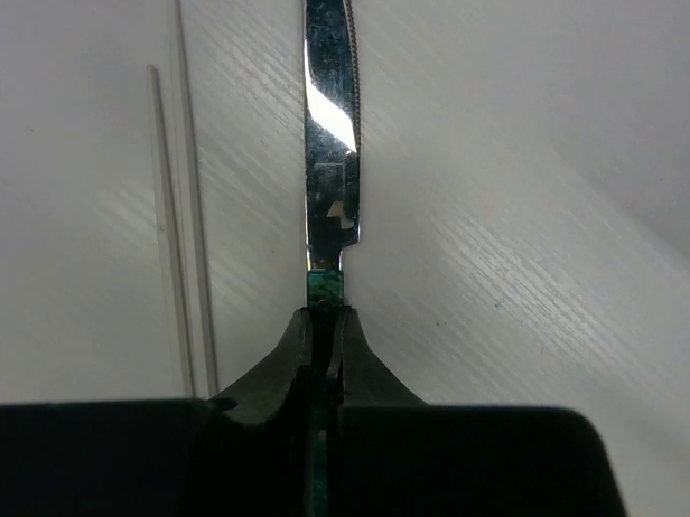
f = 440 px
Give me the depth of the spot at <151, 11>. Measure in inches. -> 5.3 in.
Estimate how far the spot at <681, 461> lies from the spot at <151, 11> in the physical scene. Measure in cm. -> 23.9 cm.
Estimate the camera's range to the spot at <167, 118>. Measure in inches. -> 5.5 in.
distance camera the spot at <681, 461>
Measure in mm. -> 161 mm.
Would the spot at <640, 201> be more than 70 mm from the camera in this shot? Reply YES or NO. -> YES.
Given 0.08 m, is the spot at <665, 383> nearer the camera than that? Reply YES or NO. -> NO.
